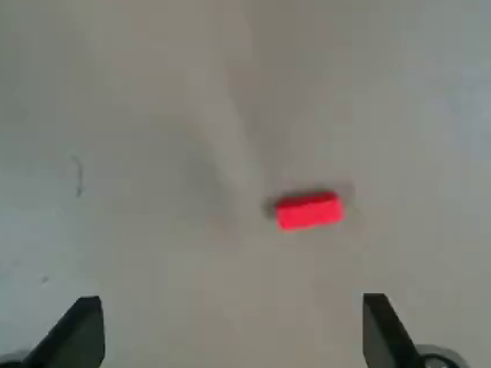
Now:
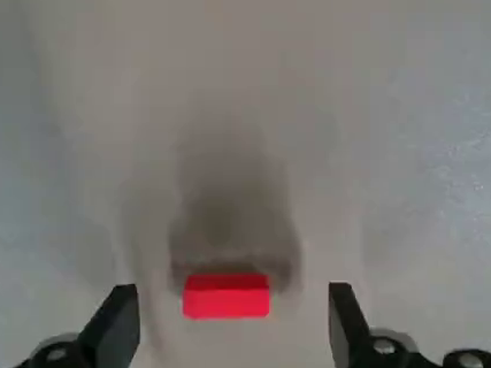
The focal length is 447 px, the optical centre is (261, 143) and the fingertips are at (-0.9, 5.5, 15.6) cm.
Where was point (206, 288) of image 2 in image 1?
[292, 206]
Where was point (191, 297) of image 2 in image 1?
[282, 214]
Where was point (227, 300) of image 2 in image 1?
[310, 212]
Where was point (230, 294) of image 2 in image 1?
[312, 208]
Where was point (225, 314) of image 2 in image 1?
[311, 223]
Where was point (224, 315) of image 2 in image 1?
[310, 224]
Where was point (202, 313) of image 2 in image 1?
[292, 224]
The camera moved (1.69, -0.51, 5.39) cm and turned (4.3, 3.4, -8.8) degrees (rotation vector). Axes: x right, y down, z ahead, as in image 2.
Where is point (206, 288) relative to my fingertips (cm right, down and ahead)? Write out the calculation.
Same point in image 1: (292, 206)
Lens distortion: small
With the camera's turn undone = (292, 206) rotated by (-4.3, -3.4, 8.8) degrees = (253, 242)
Disparity in x = 253 - 206 = 47 px
Pixels from centre = 253 - 261 = -8 px
Depth = (focal length * move right - pixels from centre * move ahead) / disparity = (447 * 1.69 - (-8) * 5.39) / 47 = (755.43 - (-43.12)) / 47 = 798.55 / 47 = 17.0 cm
Right of the camera = (x - centre x) * depth / focal length = (206 - 261) * 17.0 / 447 = -2.1 cm
Down from the camera = (y - centre y) * depth / focal length = (288 - 143) * 17.0 / 447 = 5.5 cm
Offset = (right, down, depth) - fingertips = (-2.1, 5.5, 17.0) - (-0.9, 5.5, 15.6) = (-1.2, 0.0, 1.4) cm
If I closed now, would that point be between the fingertips? maybe
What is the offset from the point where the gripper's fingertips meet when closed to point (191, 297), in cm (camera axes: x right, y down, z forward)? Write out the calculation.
Same point in image 1: (282, 214)
Lens distortion: small
With the camera's turn undone = (282, 214) rotated by (-4.3, -3.4, 8.8) degrees = (242, 249)
Disparity in x = 242 - 191 = 51 px
Pixels from centre = 242 - 261 = -19 px
Depth = (focal length * move right - pixels from centre * move ahead) / disparity = (447 * 1.69 - (-19) * 5.39) / 51 = (755.43 - (-102.41)) / 51 = 857.84 / 51 = 16.8 cm
Right of the camera = (x - centre x) * depth / focal length = (191 - 261) * 16.8 / 447 = -2.6 cm
Down from the camera = (y - centre y) * depth / focal length = (297 - 143) * 16.8 / 447 = 5.8 cm
Offset = (right, down, depth) - fingertips = (-2.6, 5.8, 16.8) - (-0.9, 5.5, 15.6) = (-1.7, 0.3, 1.2) cm
If I closed now, would that point be between the fingertips? maybe
